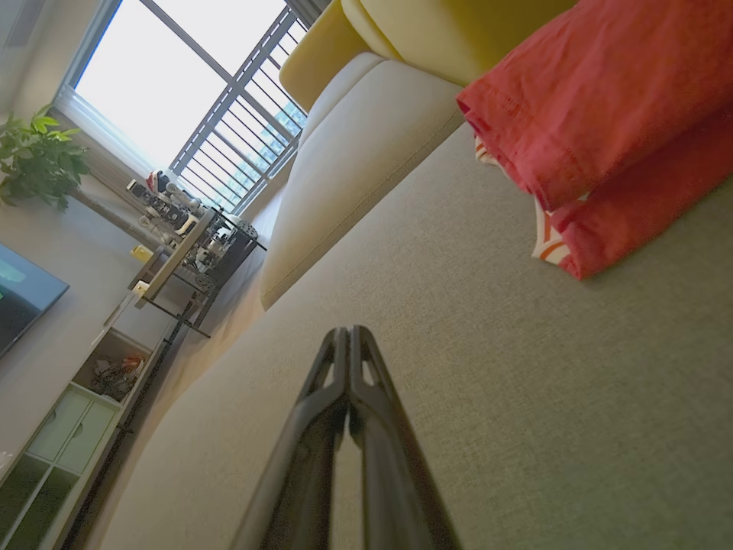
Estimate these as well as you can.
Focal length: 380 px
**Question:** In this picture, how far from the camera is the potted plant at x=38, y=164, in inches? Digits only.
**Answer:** 112.6

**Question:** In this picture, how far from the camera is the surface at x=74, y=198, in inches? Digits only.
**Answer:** 126.1

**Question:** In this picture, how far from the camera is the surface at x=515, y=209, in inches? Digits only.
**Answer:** 9.9

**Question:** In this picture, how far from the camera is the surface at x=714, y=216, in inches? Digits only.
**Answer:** 6.4

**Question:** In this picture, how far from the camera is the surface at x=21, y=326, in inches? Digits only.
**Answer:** 88.3

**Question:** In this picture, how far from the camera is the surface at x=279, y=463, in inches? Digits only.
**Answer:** 2.5

